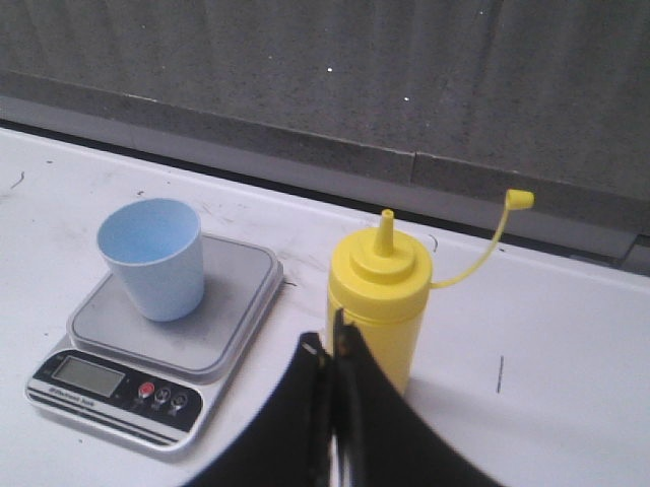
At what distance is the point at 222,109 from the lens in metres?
0.562

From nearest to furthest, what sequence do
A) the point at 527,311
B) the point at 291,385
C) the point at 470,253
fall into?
the point at 291,385 < the point at 527,311 < the point at 470,253

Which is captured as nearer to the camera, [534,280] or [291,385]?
[291,385]

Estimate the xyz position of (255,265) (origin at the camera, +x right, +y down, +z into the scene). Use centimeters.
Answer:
(-6.2, 3.1, 46.3)

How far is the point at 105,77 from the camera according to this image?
61.4cm

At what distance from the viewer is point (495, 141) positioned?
518mm

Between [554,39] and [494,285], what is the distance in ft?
1.392

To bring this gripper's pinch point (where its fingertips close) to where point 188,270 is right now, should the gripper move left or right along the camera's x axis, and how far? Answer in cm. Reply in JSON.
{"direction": "left", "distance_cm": 10.4}

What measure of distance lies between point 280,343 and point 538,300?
0.824 ft

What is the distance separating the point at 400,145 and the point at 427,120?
6.2 centimetres

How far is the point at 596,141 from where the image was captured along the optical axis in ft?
1.706

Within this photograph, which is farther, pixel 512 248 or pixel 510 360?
pixel 512 248

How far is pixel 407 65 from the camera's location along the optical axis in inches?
25.57

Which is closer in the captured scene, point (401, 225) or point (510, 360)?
point (510, 360)

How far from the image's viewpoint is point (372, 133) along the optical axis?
0.528 metres

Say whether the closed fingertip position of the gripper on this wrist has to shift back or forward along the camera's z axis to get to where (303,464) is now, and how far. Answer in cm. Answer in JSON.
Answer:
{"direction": "back", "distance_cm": 5.1}

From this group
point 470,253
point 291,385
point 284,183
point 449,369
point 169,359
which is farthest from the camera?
point 284,183

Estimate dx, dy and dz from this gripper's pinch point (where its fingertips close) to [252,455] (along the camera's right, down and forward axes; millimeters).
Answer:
(-12, -2, -49)

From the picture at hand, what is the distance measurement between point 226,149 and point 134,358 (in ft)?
0.934

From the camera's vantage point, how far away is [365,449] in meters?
0.069

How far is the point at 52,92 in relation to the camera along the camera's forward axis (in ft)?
2.053

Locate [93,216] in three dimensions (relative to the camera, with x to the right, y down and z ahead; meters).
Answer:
(-0.259, -0.017, 0.570)

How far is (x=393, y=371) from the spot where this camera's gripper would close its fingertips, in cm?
24.0

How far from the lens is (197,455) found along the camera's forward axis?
37.2 cm

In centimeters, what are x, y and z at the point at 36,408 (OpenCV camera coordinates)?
(-22.6, 13.9, 39.8)

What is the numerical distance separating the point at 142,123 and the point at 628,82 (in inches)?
23.37

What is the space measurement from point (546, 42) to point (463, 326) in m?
0.471
